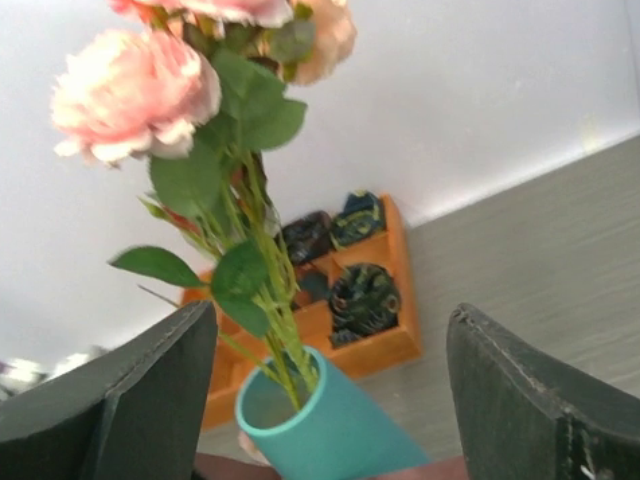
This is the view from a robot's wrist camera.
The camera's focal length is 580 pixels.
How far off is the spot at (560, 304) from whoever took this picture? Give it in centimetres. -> 58.1 cm
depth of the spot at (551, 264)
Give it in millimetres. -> 626 mm
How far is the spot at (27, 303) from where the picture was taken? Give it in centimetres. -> 94.1 cm
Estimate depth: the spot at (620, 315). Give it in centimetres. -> 53.7 cm
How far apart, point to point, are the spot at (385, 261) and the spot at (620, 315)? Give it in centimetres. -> 28.9 cm
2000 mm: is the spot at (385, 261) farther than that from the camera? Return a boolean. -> false
